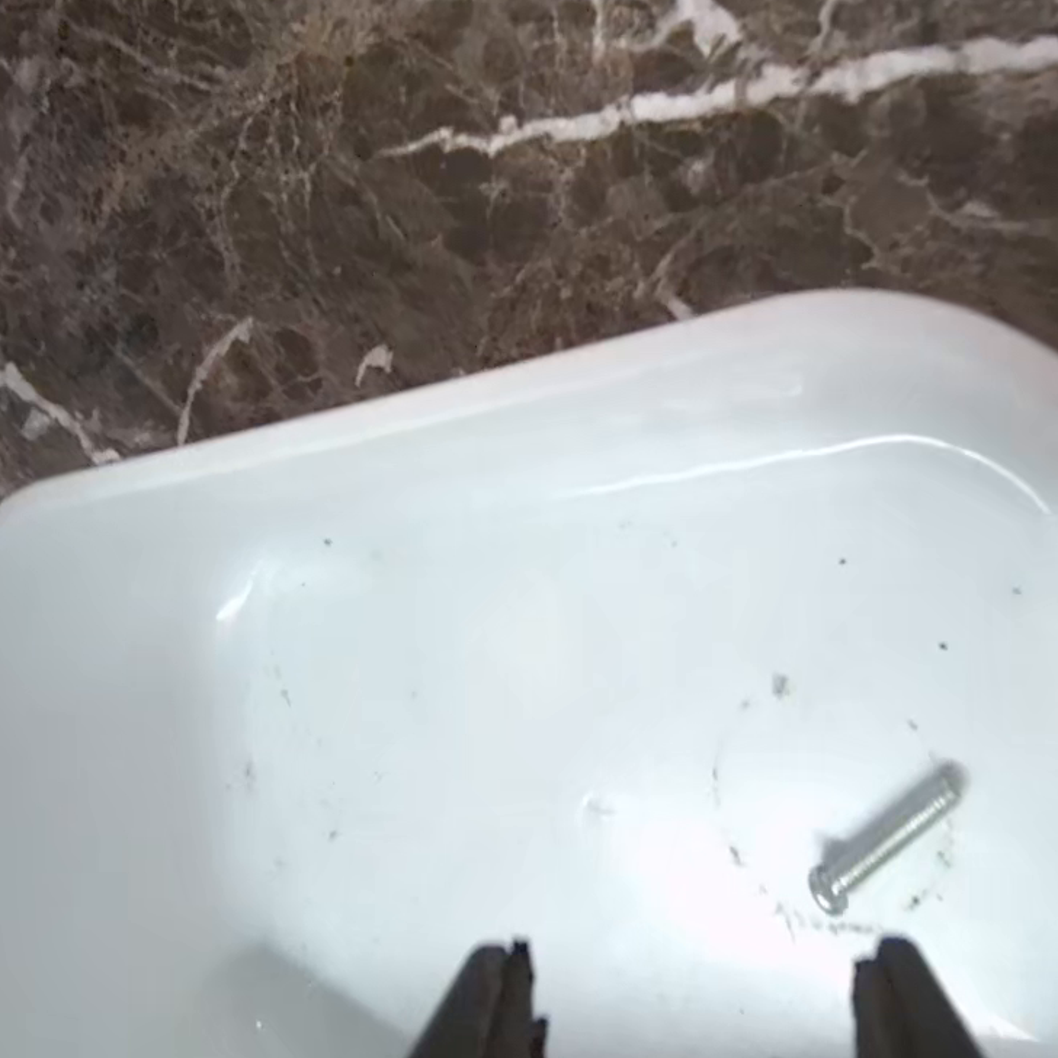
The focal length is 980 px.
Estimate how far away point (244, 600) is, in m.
0.255
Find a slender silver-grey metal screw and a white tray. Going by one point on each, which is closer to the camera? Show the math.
Slender silver-grey metal screw: at (855, 858), depth ≈ 18.9 cm
White tray: at (390, 682), depth ≈ 23.6 cm
Compare the depths: 18.9 < 23.6
Closer: slender silver-grey metal screw
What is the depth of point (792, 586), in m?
0.194
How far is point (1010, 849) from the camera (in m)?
0.178
